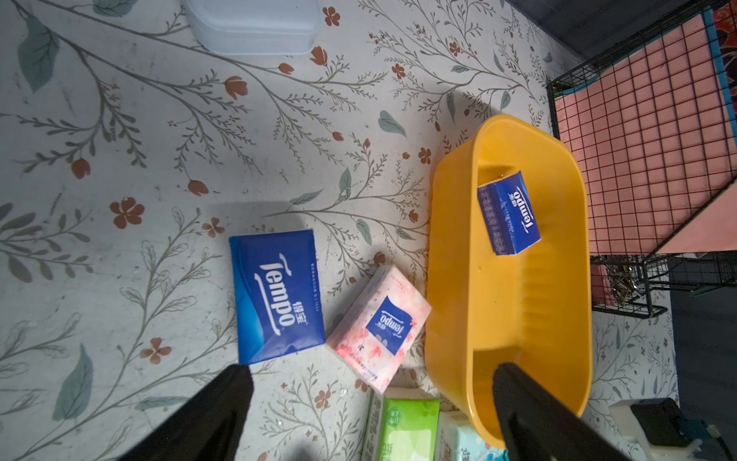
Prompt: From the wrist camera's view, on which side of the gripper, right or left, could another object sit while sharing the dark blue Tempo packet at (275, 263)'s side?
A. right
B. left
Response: B. left

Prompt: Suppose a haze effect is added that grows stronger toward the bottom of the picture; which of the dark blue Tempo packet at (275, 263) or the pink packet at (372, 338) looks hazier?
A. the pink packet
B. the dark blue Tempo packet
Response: A. the pink packet

